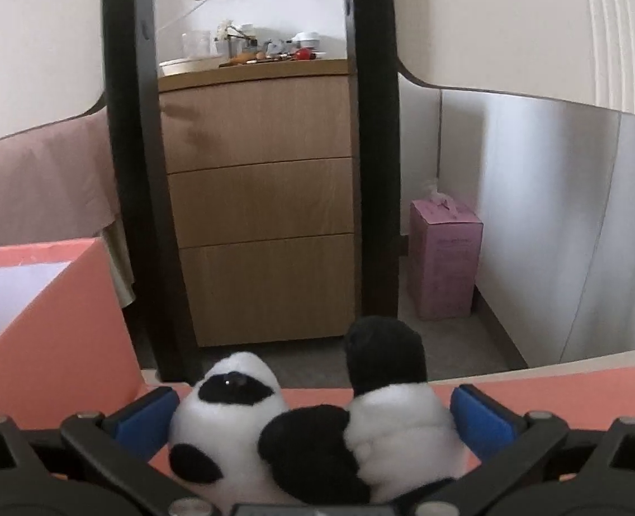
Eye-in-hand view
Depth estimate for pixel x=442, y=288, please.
about 95 cm
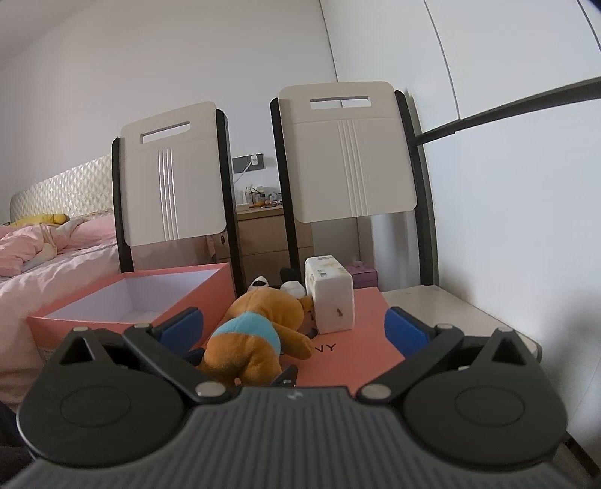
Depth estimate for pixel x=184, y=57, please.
about 137 cm
